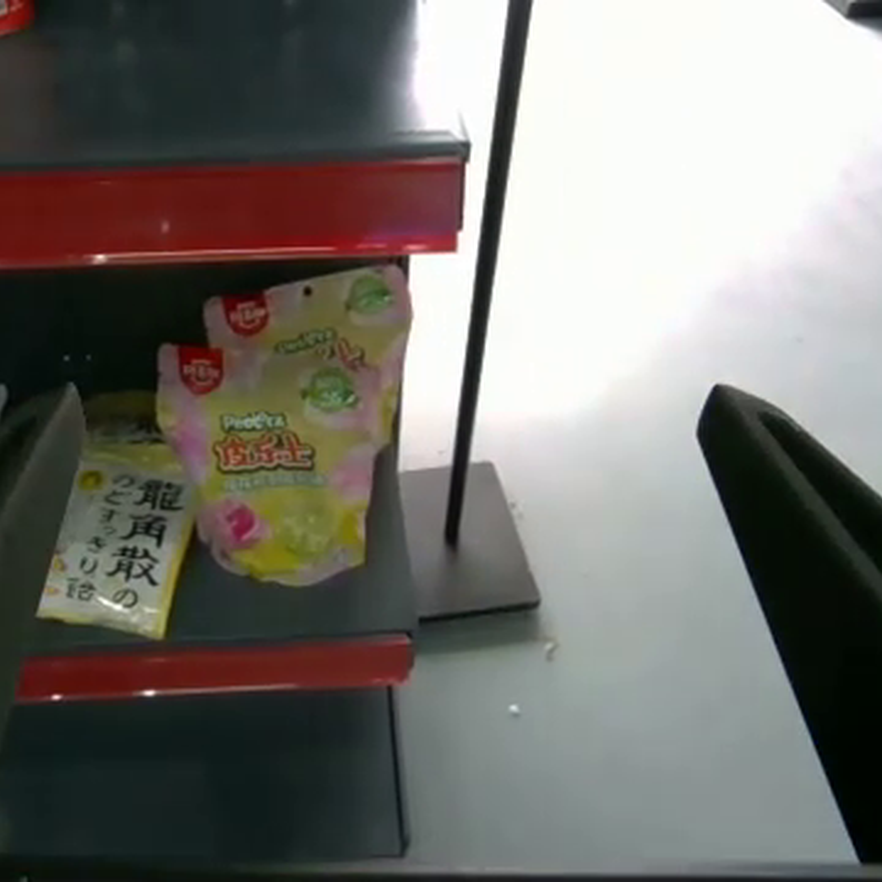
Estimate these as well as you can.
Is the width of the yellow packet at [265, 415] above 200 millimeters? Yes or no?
No
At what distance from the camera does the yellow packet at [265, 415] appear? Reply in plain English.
Along the camera's viewing axis, the yellow packet at [265, 415] is 24 inches out.
